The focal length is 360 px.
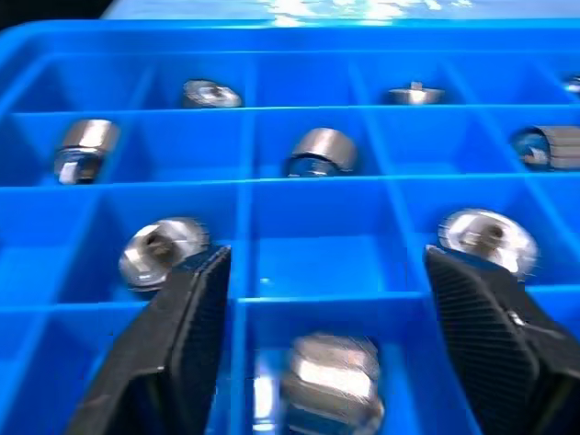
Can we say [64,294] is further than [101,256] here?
No

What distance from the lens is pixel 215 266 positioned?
0.085 meters

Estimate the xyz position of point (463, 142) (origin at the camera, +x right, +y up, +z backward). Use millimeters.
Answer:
(85, 37, -178)

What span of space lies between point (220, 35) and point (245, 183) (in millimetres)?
94

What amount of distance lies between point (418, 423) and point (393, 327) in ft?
0.093

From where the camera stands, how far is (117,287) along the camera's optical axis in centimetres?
13.4

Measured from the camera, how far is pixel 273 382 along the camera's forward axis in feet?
0.375

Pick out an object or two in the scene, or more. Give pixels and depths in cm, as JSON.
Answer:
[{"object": "roller", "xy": [332, 382], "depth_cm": 9.5}]

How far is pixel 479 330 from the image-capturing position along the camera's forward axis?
0.074 metres

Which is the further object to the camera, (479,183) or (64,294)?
(479,183)

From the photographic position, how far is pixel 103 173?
139 millimetres

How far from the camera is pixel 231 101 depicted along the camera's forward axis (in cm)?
18.5

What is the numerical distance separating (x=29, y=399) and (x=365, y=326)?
0.093 m

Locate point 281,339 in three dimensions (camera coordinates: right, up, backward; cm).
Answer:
(-0.3, -3.9, -11.6)

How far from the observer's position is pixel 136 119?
0.160 m

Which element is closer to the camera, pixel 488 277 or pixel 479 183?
pixel 488 277

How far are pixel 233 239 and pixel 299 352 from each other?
0.064 m

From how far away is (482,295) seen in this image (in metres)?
0.074
